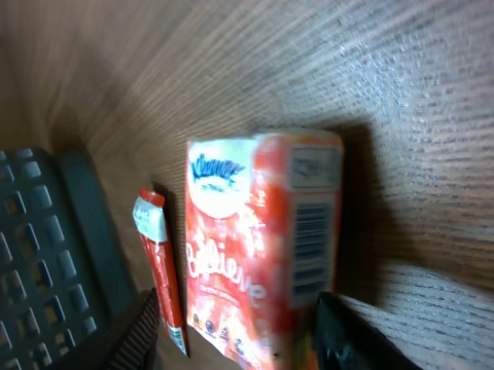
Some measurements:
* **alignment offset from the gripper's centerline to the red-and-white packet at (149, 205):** left 5.5 centimetres and down 2.7 centimetres
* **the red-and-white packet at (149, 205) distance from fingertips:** 12.7 centimetres
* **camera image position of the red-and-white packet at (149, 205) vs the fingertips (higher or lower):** higher
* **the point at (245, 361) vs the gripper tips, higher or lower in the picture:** lower
